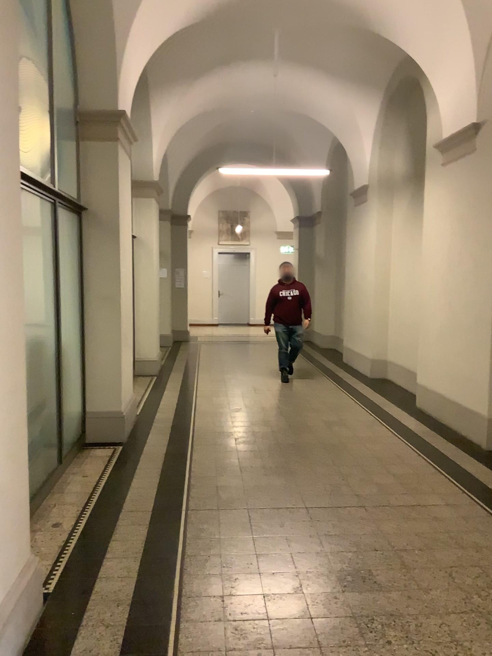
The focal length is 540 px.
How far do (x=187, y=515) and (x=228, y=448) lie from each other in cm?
136

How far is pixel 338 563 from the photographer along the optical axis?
9.71 ft

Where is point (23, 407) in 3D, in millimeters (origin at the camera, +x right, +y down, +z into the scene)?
(-941, 367, 2311)

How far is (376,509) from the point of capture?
3.63 meters

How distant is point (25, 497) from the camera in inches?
91.9

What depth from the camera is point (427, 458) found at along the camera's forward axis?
4.62 m

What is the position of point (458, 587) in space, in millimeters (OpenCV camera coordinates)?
(1085, 1350, 2766)

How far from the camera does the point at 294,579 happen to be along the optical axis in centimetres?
281

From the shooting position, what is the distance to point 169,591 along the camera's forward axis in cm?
268

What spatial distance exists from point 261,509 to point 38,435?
5.69ft

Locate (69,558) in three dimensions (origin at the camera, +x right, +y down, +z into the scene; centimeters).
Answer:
(-96, 130, 297)

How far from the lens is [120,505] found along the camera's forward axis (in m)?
3.68

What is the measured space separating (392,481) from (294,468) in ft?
2.49

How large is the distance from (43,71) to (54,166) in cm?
68

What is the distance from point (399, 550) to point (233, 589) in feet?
3.35

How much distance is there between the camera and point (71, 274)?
4363 millimetres

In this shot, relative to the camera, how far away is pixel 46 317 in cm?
413
